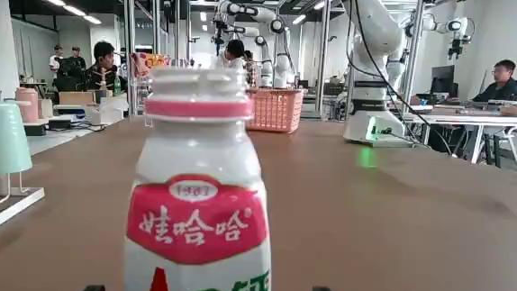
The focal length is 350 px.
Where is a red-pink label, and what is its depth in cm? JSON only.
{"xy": [194, 220], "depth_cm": 11.5}
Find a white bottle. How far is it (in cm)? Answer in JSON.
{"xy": [197, 249], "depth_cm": 11.6}
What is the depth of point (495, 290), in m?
0.343
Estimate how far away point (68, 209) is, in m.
0.529
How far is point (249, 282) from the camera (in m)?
0.126
